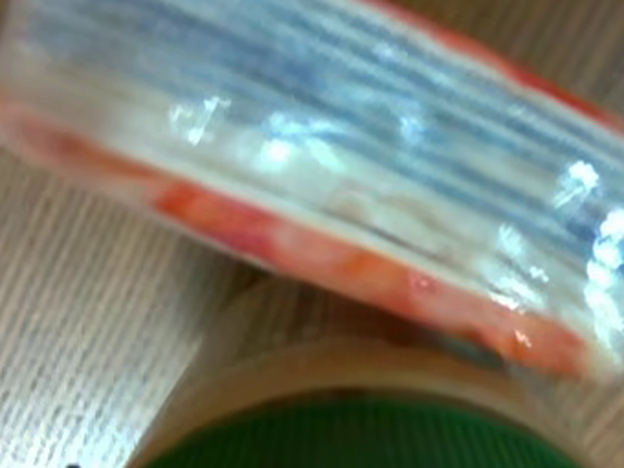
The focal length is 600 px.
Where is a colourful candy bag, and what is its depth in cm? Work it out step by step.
Position in the image: (213, 83)
Edges: (281, 273), (397, 9)
Span in pixels = √((397 - 281)² + (273 - 9)²) = 288 px
True span ≈ 4.9 cm
Distance from the camera = focal length × true span / span in pixels = 600 × 4.9 / 288 = 10.2 cm
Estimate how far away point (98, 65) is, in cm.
9.8
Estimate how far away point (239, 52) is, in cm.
9.8
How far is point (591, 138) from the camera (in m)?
0.11
